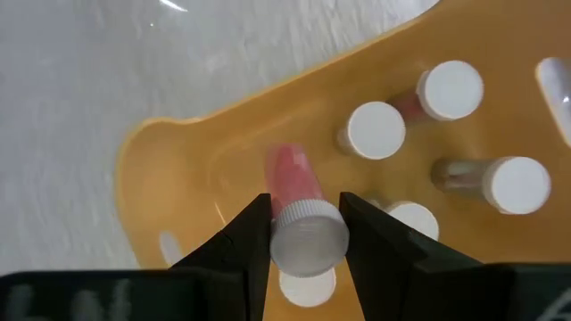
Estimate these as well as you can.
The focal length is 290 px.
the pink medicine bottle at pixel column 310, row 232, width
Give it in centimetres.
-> 2.0 centimetres.
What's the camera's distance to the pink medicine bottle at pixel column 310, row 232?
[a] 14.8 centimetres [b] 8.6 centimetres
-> [b] 8.6 centimetres
